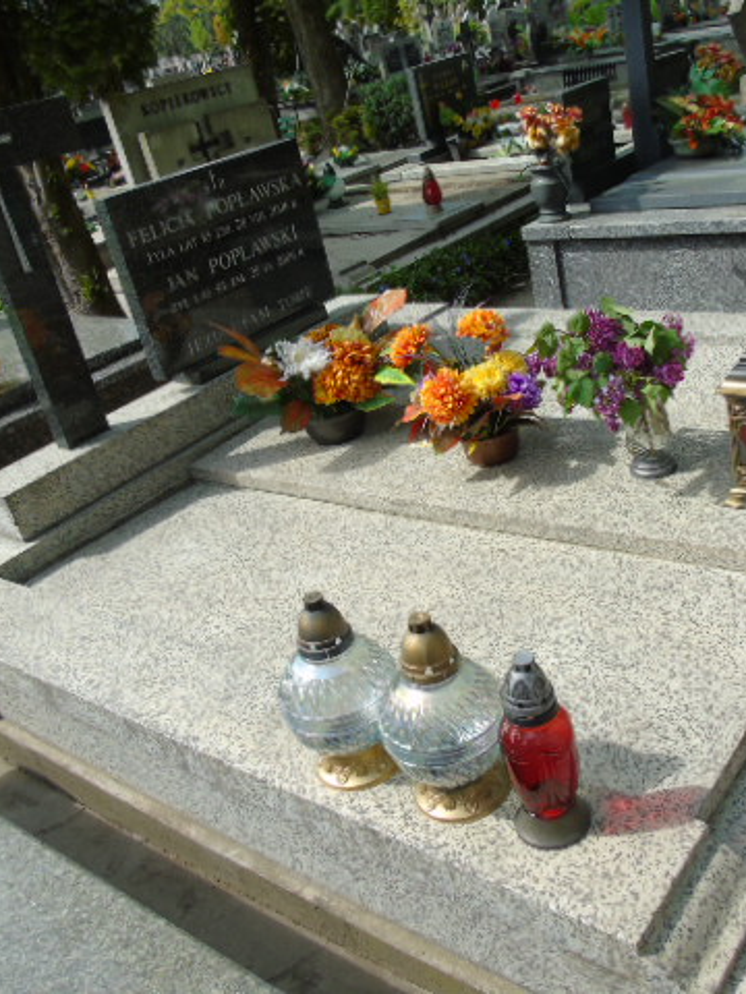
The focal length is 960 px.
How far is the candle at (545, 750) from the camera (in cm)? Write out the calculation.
Opposite edges: (524, 652), (559, 849)
Physical span: about 24.7 cm
Span in pixels = sqrt((559 - 524)^2 + (849 - 652)^2) = 200 px
Depth = focal length * physical span / span in pixels = 960 * 24.7 / 200 = 118.6 cm
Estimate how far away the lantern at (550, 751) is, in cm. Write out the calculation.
Opposite edges: (523, 652), (559, 850)
Physical span: about 24.7 cm
Span in pixels = sqrt((559 - 523)^2 + (850 - 652)^2) = 201 px
Depth = focal length * physical span / span in pixels = 960 * 24.7 / 201 = 118.0 cm
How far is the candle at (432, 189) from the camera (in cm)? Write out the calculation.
Opposite edges: (427, 167), (435, 211)
Physical span: about 24.7 cm
Span in pixels = sqrt((435 - 427)^2 + (211 - 167)^2) = 45 px
Depth = focal length * physical span / span in pixels = 960 * 24.7 / 45 = 526.9 cm
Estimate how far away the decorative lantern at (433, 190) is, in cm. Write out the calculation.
Opposite edges: (427, 167), (435, 213)
Physical span: about 25.7 cm
Span in pixels = sqrt((435 - 427)^2 + (213 - 167)^2) = 47 px
Depth = focal length * physical span / span in pixels = 960 * 25.7 / 47 = 524.9 cm
